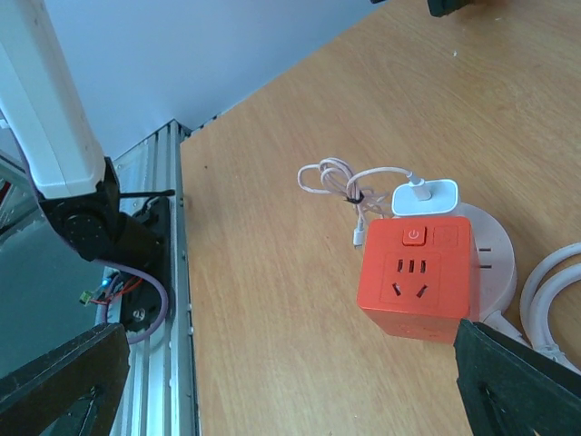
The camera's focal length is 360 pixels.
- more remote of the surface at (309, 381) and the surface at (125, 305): The surface at (125, 305)
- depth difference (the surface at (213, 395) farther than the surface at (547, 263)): 78 millimeters
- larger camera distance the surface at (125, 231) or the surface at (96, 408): The surface at (125, 231)
